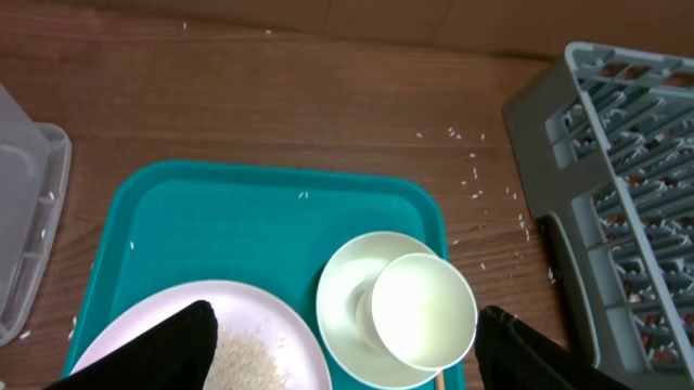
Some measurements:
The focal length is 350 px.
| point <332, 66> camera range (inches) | 17 |
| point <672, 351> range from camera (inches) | 10 |
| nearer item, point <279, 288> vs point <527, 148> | point <279, 288> |
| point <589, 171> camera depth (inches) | 13 |
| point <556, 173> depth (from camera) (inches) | 14 |
